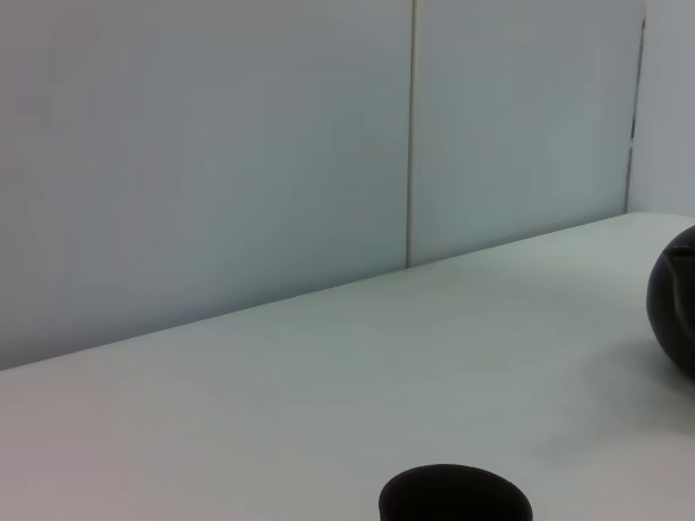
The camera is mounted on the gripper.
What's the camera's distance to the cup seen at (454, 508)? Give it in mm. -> Its depth is about 273 mm.
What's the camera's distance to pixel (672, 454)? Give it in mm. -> Its depth is about 337 mm.
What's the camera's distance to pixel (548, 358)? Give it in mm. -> Its depth is about 450 mm.
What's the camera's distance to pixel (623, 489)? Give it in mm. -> Its depth is about 308 mm.
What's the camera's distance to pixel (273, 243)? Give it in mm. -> Its depth is about 556 mm.
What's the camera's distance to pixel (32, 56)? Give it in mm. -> Its depth is about 414 mm.
